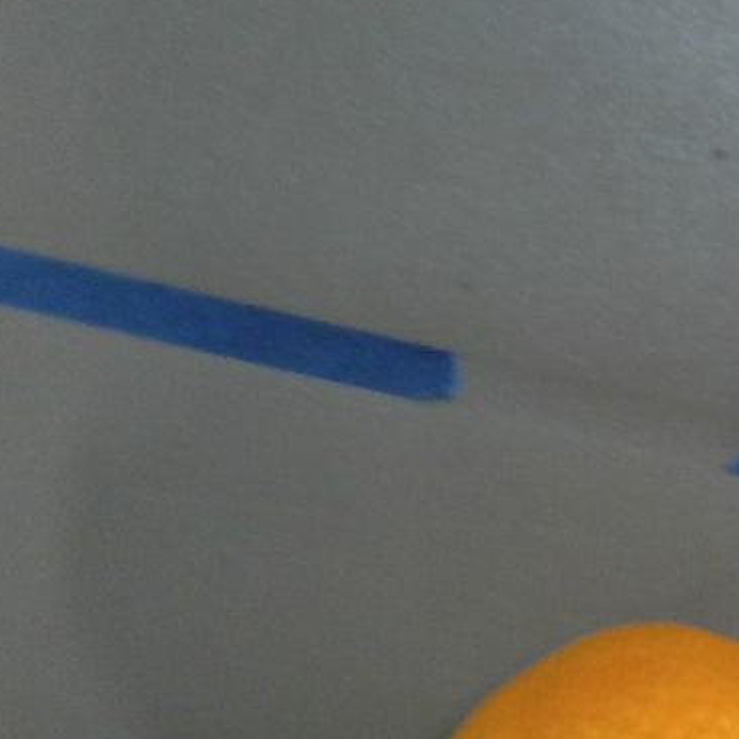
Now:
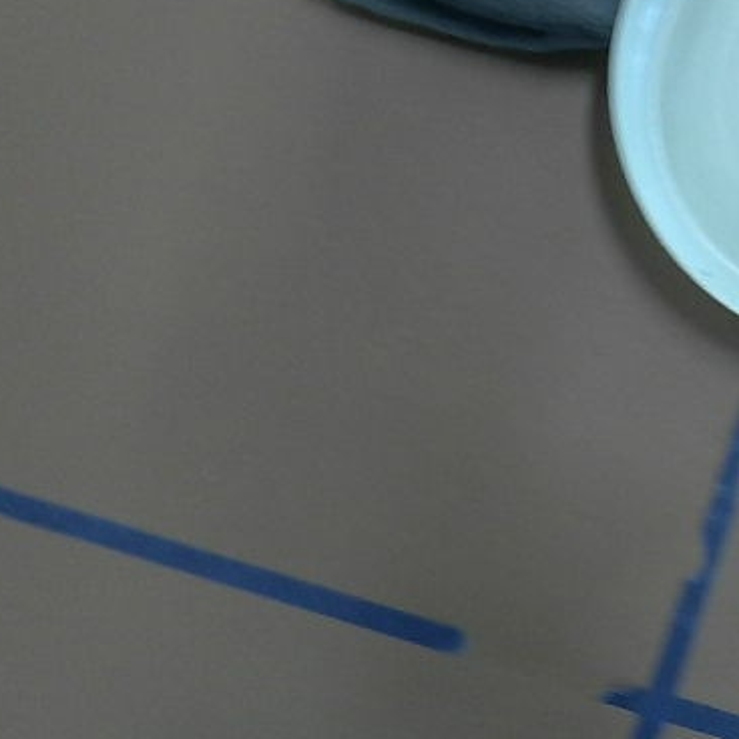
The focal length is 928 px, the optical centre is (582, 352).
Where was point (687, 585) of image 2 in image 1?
out of view
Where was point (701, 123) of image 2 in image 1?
out of view
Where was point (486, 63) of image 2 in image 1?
out of view
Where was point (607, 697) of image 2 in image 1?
out of view
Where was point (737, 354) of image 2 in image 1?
out of view
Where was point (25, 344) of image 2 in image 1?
out of view
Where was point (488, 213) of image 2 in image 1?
out of view
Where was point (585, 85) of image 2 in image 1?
out of view
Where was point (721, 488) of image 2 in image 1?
out of view
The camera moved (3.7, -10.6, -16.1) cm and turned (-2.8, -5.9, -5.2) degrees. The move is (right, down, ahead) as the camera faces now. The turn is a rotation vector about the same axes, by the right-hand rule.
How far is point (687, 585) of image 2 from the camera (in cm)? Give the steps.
Same point in image 1: out of view, so can't triangulate
Depth ≈ 32.9 cm
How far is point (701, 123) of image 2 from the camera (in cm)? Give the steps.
Same point in image 1: out of view, so can't triangulate
Depth ≈ 32.7 cm
